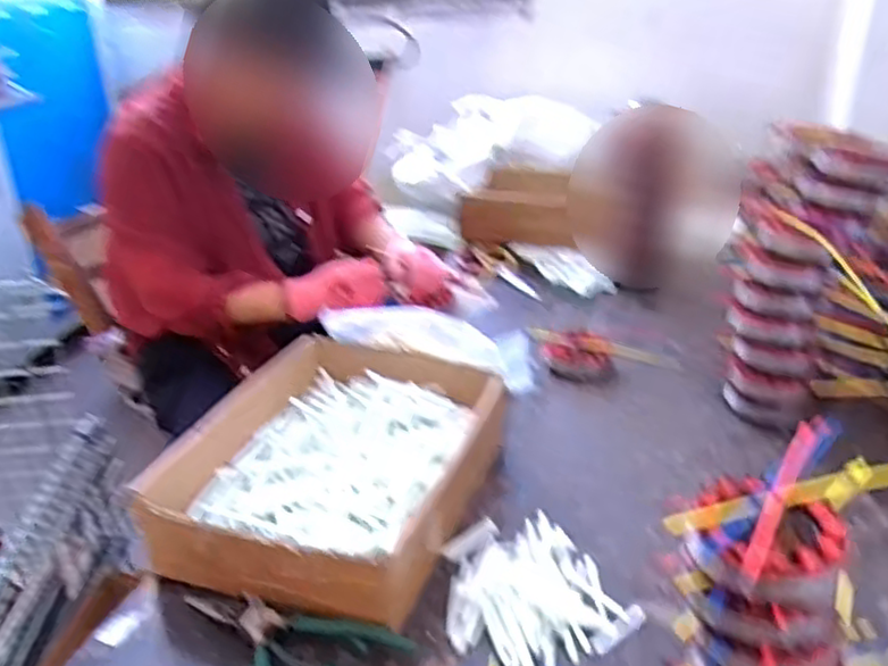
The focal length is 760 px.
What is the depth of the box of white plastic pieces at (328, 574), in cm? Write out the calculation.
Endpoints: (151, 462), (457, 527)
Physical span ≈ 30.1 cm
Apparent span = √((457 - 151)² + (527 - 462)²) = 313 px
Distance = focal length × physical span / apparent span = 760 × 30.1 / 313 = 73.1 cm
